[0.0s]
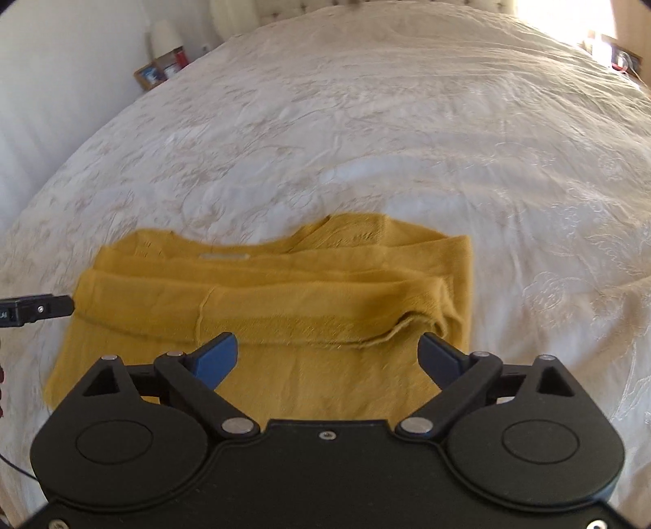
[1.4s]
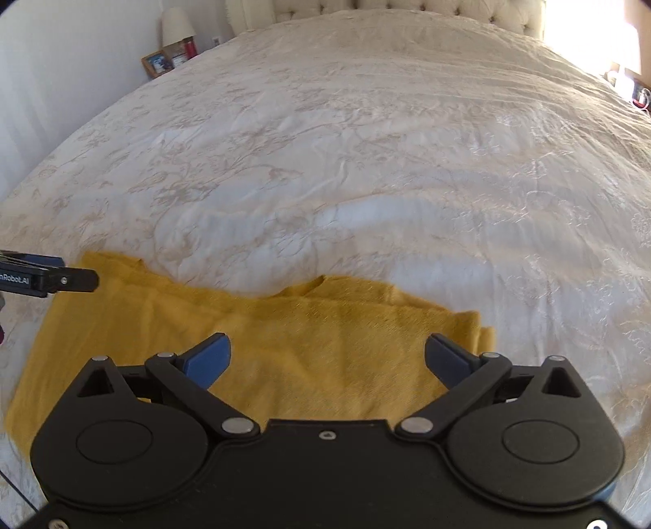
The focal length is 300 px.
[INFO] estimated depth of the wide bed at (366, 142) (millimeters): 350
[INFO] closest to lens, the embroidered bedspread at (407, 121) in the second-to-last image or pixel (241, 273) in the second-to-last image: pixel (241, 273) in the second-to-last image
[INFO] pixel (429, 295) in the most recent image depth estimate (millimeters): 210
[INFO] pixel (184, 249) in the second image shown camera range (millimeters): 272
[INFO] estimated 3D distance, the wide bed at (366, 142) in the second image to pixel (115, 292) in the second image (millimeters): 330
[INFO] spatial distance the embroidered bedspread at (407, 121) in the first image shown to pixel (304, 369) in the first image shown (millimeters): 356
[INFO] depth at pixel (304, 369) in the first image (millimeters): 190
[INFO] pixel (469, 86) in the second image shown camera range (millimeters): 503
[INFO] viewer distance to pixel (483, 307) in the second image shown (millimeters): 199
